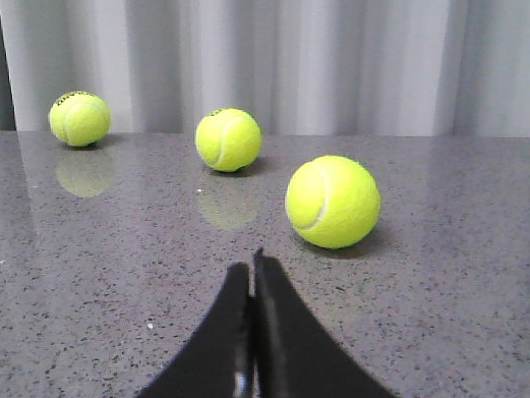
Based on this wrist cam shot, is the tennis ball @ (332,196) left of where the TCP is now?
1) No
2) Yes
1
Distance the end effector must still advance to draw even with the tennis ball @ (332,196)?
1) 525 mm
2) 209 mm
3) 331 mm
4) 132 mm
2
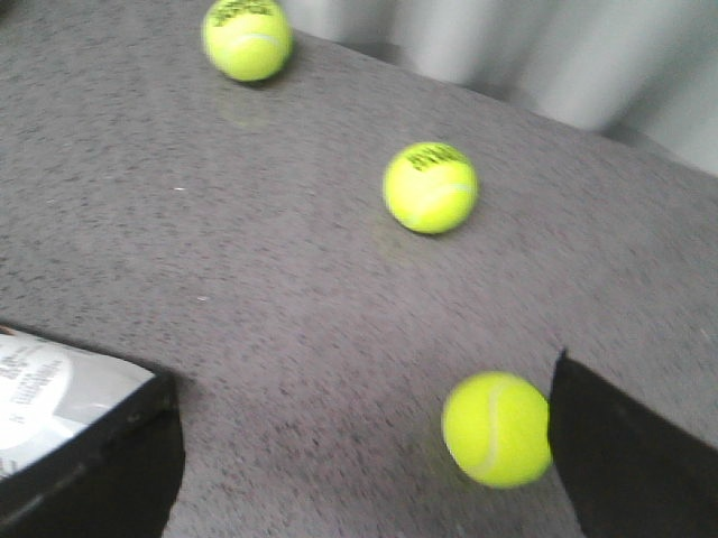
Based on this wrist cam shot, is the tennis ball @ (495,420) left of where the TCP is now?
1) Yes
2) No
2
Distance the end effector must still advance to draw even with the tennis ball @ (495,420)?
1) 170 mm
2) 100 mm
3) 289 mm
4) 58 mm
1
